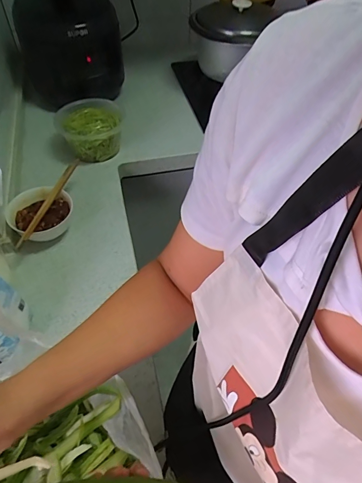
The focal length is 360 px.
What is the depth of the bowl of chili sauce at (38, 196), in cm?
72.7
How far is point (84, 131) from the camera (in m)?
0.86
